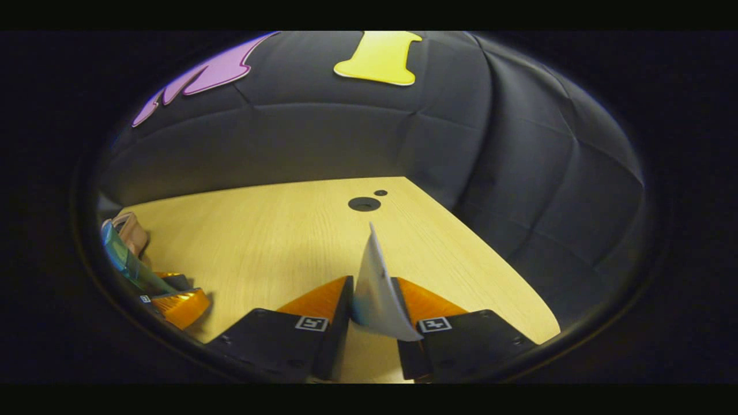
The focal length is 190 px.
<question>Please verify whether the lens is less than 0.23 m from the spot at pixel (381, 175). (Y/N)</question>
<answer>N</answer>
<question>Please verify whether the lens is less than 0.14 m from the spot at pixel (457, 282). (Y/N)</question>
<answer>N</answer>
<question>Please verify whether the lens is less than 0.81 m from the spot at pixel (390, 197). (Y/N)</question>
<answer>Y</answer>
